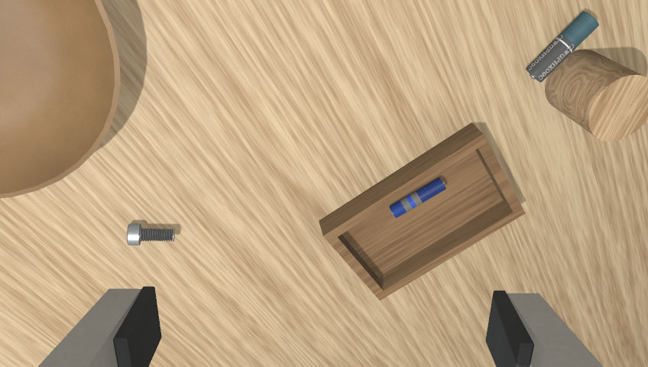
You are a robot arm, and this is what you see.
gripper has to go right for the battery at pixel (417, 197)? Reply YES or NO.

YES

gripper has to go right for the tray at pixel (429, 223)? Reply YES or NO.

YES

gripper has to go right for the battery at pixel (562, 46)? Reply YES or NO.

YES

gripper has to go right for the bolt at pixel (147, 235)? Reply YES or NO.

NO

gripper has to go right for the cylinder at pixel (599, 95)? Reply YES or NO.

YES

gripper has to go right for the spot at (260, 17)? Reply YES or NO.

NO

